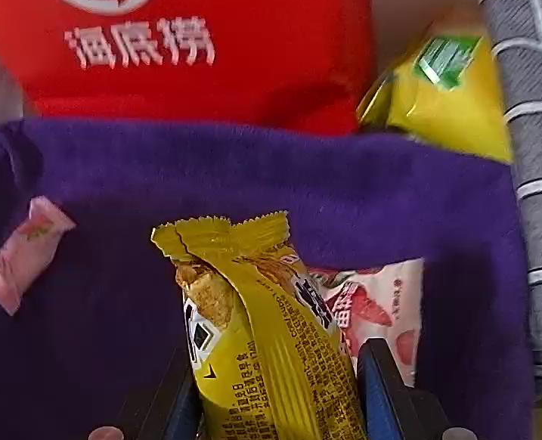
whether the spot at pixel 302,166 is farther from the viewer than the spot at pixel 233,391 Yes.
How far does the camera sit from the spot at pixel 19,348? Approx. 232 mm.
Where along the depth axis is the spot at pixel 267,142, counting from the camera? Approx. 245 mm.
how far the spot at pixel 267,142 from the spot at pixel 226,367 Approx. 165 mm.
Less than 200 mm from the camera: is that where the spot at pixel 226,367 is? Yes.
The spot at pixel 295,19 or the spot at pixel 219,94, which one's closer? The spot at pixel 295,19.
What is the Euclidean distance between the spot at pixel 302,166 and the spot at pixel 295,19? Approx. 79 mm.
